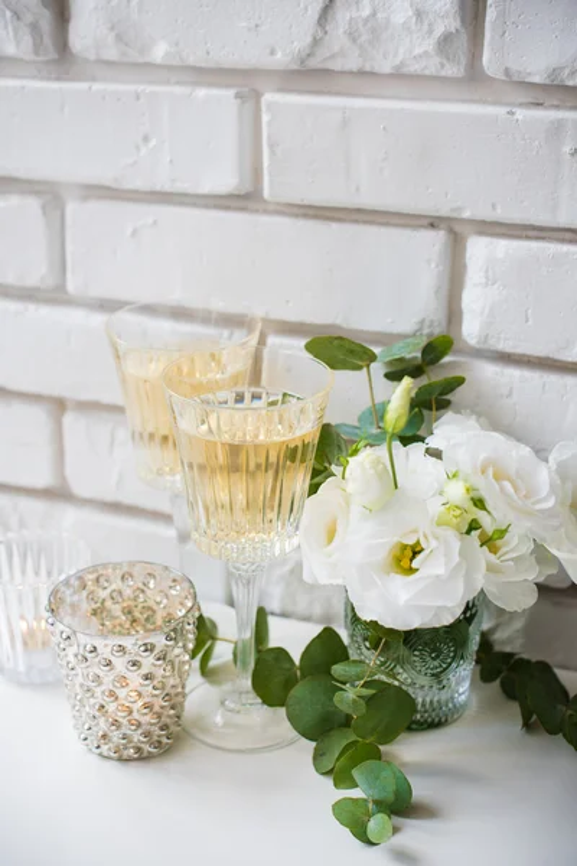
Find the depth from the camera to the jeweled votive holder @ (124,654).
It's 0.797 metres away.
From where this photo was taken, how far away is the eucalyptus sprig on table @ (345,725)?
About 0.820 metres.
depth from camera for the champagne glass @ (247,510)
It's 0.803 metres away.
